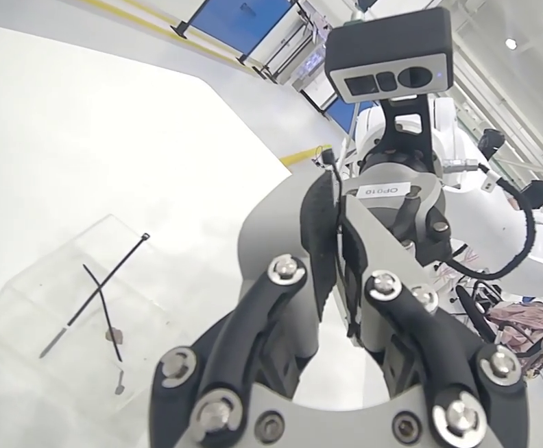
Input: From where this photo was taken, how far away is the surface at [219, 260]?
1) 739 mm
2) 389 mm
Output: 2
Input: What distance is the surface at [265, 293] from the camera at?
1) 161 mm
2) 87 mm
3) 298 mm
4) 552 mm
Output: 2
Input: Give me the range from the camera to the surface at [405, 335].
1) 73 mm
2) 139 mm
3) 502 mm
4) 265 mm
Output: 1
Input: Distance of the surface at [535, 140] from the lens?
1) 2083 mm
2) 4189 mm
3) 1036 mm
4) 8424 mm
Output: 2
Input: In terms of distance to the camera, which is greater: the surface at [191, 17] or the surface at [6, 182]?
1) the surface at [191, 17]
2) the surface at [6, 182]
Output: 1
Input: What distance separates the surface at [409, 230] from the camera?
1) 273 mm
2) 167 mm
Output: 2
